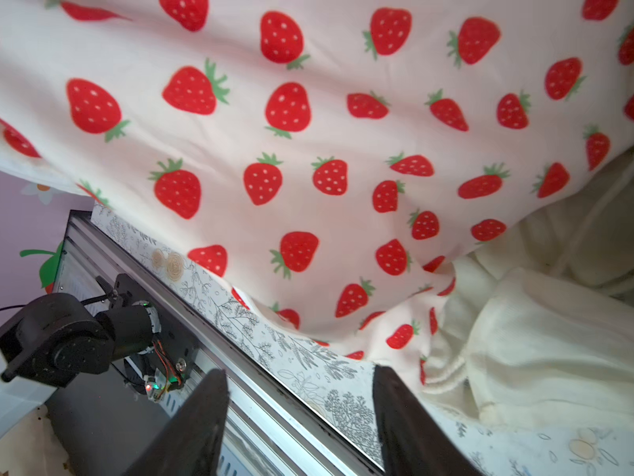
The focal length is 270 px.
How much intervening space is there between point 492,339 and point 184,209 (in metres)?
0.196

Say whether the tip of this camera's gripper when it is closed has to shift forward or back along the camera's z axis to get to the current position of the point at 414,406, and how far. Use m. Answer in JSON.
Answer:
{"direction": "back", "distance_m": 0.019}

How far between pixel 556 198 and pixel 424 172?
0.256 feet

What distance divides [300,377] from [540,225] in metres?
0.245

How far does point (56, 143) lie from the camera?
0.094m

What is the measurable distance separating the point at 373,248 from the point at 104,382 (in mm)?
529

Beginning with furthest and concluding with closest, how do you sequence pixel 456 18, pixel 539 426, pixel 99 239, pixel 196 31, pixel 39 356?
pixel 99 239, pixel 39 356, pixel 539 426, pixel 456 18, pixel 196 31

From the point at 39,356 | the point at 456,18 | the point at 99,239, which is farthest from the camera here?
the point at 99,239

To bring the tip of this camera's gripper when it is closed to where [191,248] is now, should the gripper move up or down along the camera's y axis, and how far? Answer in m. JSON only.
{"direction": "up", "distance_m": 0.046}

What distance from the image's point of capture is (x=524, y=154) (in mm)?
146

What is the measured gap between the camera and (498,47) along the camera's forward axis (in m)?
0.136

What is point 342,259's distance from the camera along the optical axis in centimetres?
13.7

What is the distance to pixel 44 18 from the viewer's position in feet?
0.282

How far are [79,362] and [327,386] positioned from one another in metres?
0.266

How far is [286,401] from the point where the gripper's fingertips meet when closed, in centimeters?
23.6

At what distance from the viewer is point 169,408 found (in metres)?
0.360

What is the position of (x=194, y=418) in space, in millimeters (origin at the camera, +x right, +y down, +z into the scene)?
(-33, 45, 69)

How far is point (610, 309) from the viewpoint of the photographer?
0.154 meters

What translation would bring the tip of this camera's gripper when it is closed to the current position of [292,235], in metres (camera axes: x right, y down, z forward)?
(-0.006, -0.051, 0.032)

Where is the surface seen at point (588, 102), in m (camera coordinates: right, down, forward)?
(0.138, -0.064, 0.145)

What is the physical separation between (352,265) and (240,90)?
0.091 metres

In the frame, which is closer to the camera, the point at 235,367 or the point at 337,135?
the point at 337,135

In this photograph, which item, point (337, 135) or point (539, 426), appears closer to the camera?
point (337, 135)

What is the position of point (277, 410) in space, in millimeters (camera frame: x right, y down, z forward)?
(-46, 179, 296)

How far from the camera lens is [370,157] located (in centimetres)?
13.2

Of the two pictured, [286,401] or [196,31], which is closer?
[196,31]

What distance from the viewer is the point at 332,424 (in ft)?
0.888
